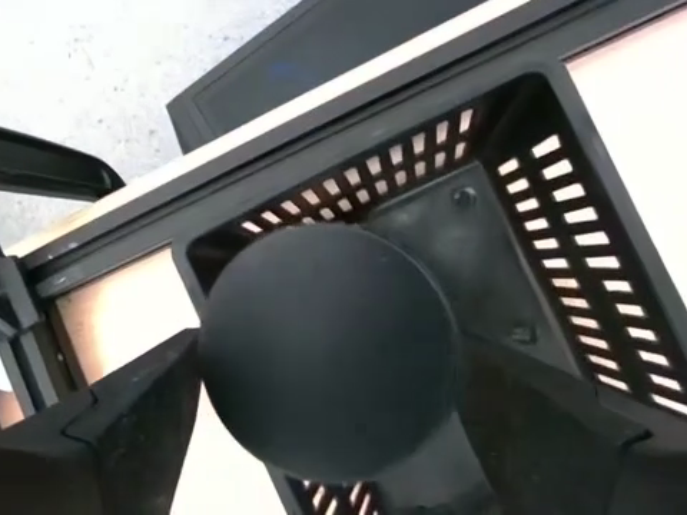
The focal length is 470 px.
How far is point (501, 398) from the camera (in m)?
0.083
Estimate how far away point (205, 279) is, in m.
0.136
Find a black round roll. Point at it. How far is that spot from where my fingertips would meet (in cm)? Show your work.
Where the fingertips would meet: at (321, 343), depth ≈ 11.0 cm
Black round roll: at (327, 341), depth ≈ 9.7 cm
Ahead = object depth - fingertip depth = 9.7 - 11.0 = -1.3 cm
Right of the fingertips ≈ 0.0 cm
Down from the fingertips ≈ -0.3 cm
Total distance = √(ahead² + right² + down²) = √((-1.3)² + 0.0² + (-0.3)²) = 1.3 cm
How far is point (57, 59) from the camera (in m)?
1.176
